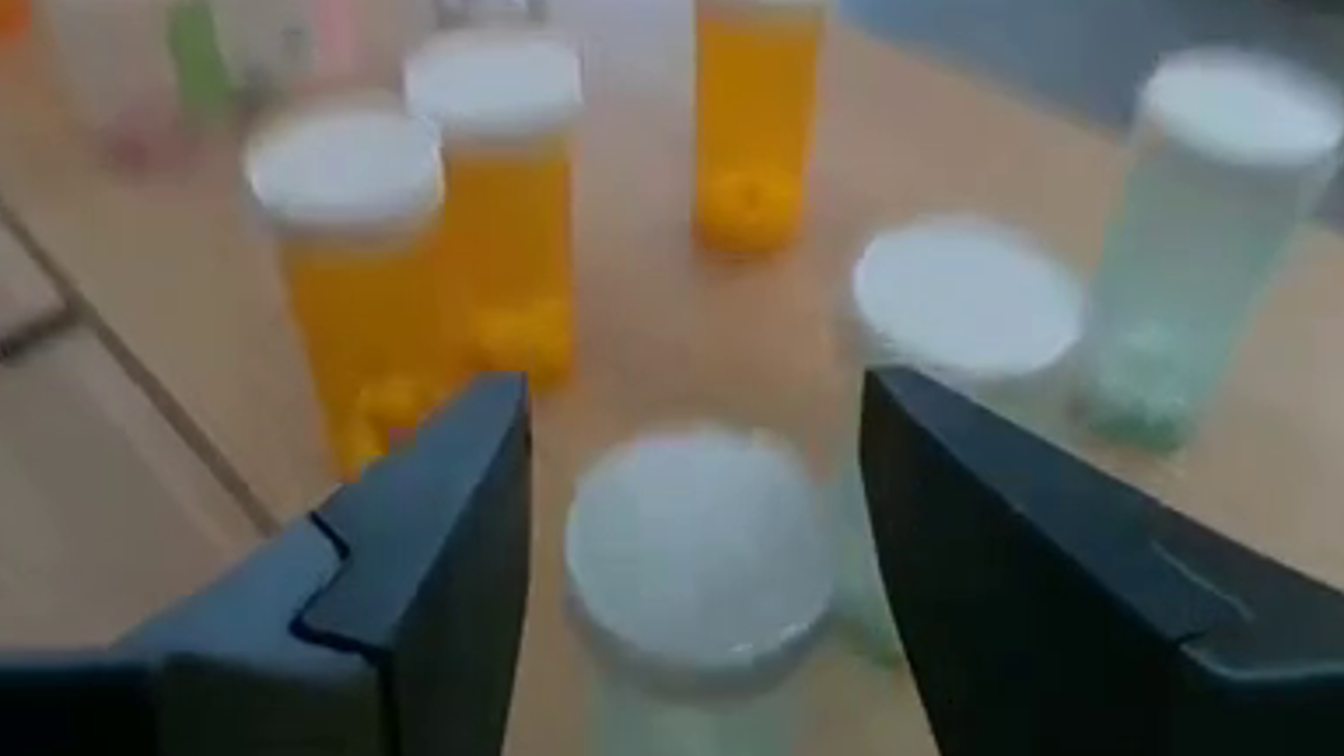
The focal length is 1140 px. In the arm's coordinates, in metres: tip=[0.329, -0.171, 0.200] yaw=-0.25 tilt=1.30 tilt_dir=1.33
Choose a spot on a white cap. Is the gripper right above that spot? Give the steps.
White cap: at (698, 554)
Where the gripper would land: (718, 439)
Offset right in the image ≈ -0.003 m
Offset up in the image ≈ -0.013 m
Image right, in the arm's axes = (cos(yaw), sin(yaw)) = (cos(-0.25), sin(-0.25)) = (0.969, -0.247)
Image up, in the arm's axes = (-sin(yaw), cos(yaw)) = (0.247, 0.969)
Move = offset right × image right + offset up × image up = -0.003 × (0.969, -0.247) + (-0.013) × (0.247, 0.969) = (-0.006, -0.012) m
New position = tip + move = (0.329, -0.171) + (-0.006, -0.012) = (0.323, -0.183) m
Length of the move = √((-0.006)² + (-0.012)²) = 0.013 m
Lined up (within 0.02 m)? 0.013 < 0.02, so yes
